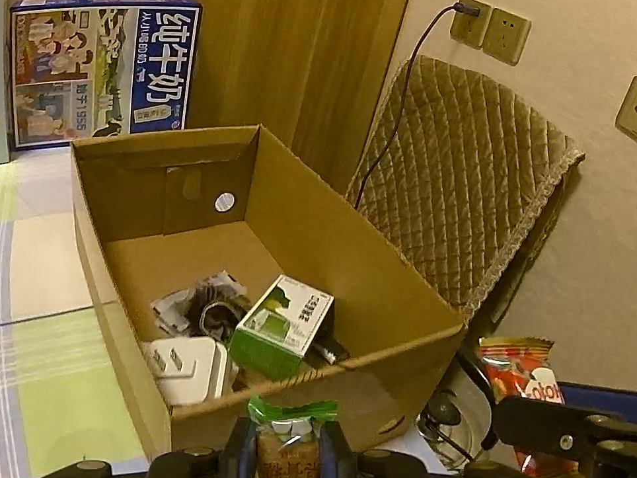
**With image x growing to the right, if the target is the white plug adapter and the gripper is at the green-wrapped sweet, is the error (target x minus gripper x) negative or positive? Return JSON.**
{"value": "negative"}

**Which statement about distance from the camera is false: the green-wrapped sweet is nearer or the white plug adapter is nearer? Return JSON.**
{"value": "the white plug adapter is nearer"}

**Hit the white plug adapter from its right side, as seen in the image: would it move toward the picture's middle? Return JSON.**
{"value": "no"}

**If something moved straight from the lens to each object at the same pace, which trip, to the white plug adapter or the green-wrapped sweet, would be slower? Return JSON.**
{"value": "the white plug adapter"}

